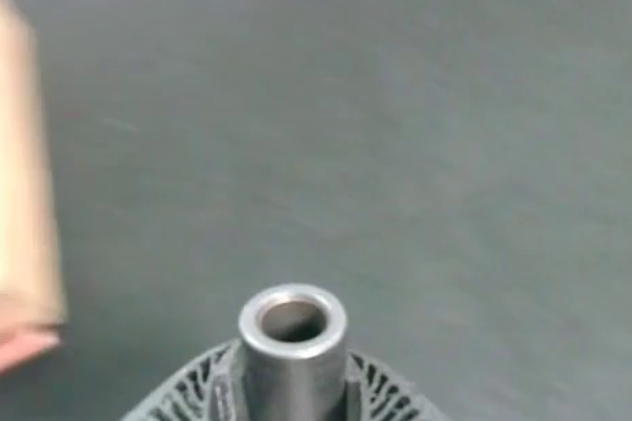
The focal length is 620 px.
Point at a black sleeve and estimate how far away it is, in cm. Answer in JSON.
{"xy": [292, 402], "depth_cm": 11.4}
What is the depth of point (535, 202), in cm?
23.5
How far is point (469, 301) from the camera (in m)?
0.22
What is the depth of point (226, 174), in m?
0.26
